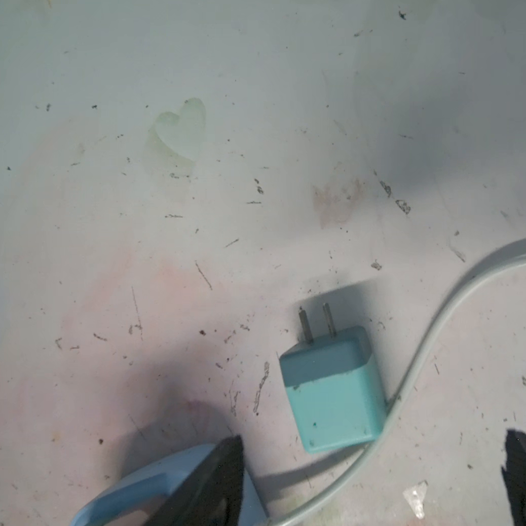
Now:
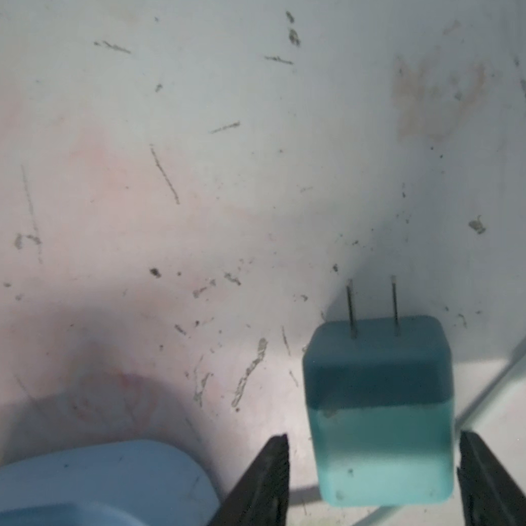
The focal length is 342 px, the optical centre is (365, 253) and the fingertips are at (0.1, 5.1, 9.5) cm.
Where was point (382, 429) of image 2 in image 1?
[327, 392]
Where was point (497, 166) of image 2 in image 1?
[379, 229]
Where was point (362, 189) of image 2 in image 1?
[307, 259]
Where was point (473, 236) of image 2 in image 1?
[375, 272]
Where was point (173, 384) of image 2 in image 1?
[217, 403]
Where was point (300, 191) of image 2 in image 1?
[275, 268]
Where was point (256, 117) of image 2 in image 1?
[246, 234]
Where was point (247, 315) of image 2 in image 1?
[255, 348]
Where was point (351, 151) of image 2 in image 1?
[298, 240]
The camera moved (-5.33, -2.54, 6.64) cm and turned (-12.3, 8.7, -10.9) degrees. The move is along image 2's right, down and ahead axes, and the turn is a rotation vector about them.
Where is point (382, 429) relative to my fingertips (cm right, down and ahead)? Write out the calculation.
Same point in image 1: (327, 392)
Lens distortion: small
Corrected for the turn = (327, 392) rotated by (12.3, -8.7, 10.9) degrees = (259, 302)
Shift in y = 302 - 429 = -127 px
Pixels from centre = 302 - 253 = 49 px
Depth = (focal length × move down - pixels from centre × move ahead) / shift = (342 × (-2.54) - 49 × 6.64) / (-127) = (-868.68 - 325.36) / (-127) = -1194.04 / (-127) = 9.4 cm
Right of the camera ≈ 0.5 cm
Down from the camera ≈ 4.5 cm
From the fingertips = (right, down, depth) - fingertips = (0.5, 4.5, 9.4) - (0.1, 5.1, 9.5) = (0.4, -0.6, -0.1) cm
Between the fingers? yes
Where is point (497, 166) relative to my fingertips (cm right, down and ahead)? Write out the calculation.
Same point in image 1: (379, 229)
Lens distortion: small
Corrected for the turn = (379, 229) rotated by (12.3, -8.7, 10.9) degrees = (338, 151)
Shift in x = 338 - 497 = -159 px
Pixels from centre = 338 - 365 = -27 px
Depth = (focal length × move right - pixels from centre × move ahead) / shift = (342 × (-5.33) - (-27) × 6.64) / (-159) = (-1822.86 - (-179.28)) / (-159) = -1643.58 / (-159) = 10.3 cm
Right of the camera ≈ 4.0 cm
Down from the camera ≈ -2.4 cm
From the fingertips = (right, down, depth) - fingertips = (4.0, -2.4, 10.3) - (0.1, 5.1, 9.5) = (3.9, -7.5, 0.8) cm
Between the fingers? no
